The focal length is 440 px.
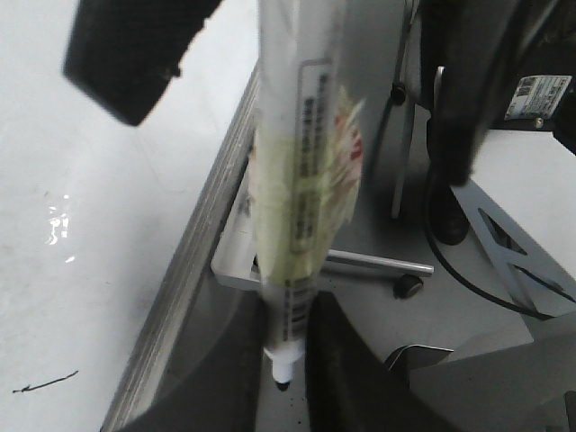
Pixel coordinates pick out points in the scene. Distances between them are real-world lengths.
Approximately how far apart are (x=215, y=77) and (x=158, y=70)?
209 mm

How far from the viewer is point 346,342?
8.7cm

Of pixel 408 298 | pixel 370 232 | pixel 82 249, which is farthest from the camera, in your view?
pixel 370 232

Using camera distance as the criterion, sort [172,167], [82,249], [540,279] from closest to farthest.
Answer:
[82,249] < [172,167] < [540,279]

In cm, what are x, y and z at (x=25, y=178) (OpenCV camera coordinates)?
(-12.1, -0.9, 20.6)

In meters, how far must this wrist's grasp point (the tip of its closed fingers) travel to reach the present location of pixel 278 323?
0.01

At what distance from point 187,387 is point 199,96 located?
241 millimetres

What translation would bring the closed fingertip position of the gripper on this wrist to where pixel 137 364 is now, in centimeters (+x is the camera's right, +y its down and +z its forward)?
(-7.2, 4.7, 9.8)

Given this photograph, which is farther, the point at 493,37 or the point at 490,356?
the point at 490,356

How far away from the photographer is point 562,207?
1.286ft

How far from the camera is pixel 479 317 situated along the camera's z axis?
3.581ft

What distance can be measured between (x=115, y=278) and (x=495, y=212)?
0.33 meters

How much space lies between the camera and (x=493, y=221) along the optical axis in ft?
1.37

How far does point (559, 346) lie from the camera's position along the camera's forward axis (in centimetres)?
45.7

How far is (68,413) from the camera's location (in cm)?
19.2

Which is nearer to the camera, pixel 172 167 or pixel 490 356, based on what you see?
pixel 172 167

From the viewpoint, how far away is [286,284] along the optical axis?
0.319 feet

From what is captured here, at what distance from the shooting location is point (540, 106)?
1.298 feet

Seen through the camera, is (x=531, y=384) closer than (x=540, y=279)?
No

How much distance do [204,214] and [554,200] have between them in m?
0.31

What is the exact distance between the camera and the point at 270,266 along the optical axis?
96mm

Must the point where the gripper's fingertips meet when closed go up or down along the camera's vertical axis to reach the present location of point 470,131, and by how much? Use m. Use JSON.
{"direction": "up", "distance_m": 0.044}

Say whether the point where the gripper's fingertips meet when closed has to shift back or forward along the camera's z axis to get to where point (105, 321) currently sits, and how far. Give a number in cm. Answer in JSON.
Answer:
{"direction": "forward", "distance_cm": 9.6}

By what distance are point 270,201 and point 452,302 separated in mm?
1136

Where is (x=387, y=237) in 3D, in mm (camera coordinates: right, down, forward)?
(270, 107, 1213)

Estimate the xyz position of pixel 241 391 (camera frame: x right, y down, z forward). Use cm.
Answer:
(-0.7, 3.0, 7.0)

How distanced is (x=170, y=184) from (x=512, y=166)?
0.30 metres
